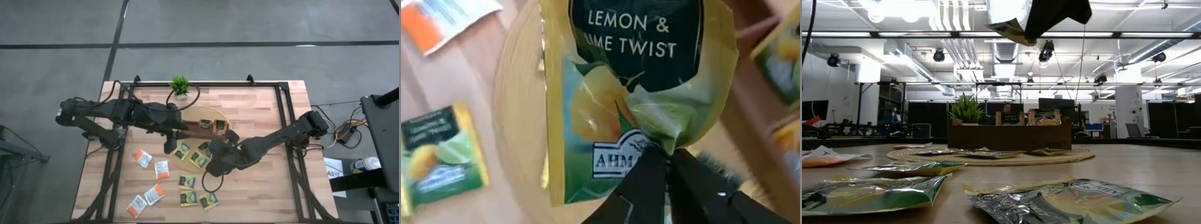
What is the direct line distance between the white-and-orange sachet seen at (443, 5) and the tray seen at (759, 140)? Approximately 30.3 cm.
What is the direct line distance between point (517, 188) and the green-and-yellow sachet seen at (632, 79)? Approximately 20.5 cm.
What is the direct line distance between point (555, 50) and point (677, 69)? Approximately 3.9 cm.
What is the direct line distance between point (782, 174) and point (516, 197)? Approximately 20.3 cm.
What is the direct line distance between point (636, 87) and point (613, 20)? Approximately 2.1 cm.
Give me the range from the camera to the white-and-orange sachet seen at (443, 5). I'd estimate 33.4 cm.
